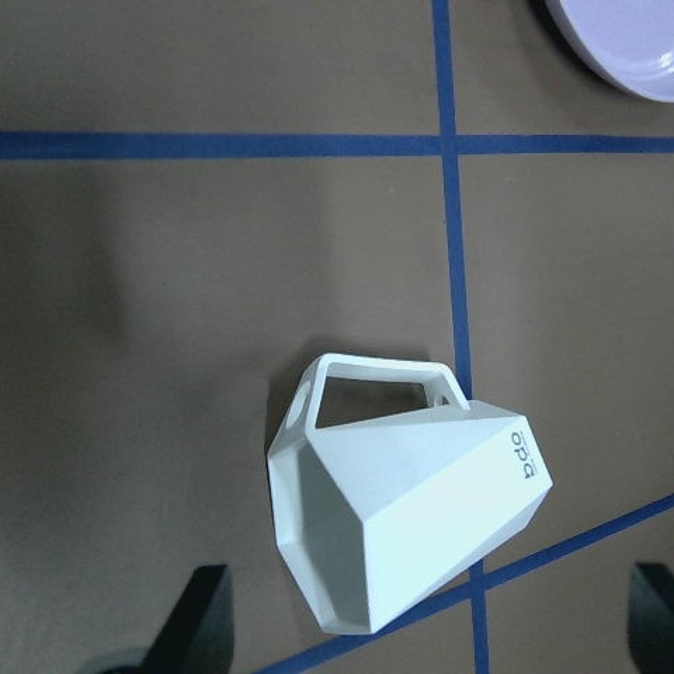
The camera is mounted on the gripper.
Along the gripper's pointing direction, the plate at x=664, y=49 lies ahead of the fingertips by 251 mm.
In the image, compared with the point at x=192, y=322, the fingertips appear lower.
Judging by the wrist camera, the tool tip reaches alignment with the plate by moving up.
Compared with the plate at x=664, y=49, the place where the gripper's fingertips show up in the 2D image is lower.
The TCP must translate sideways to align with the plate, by 157 mm right.
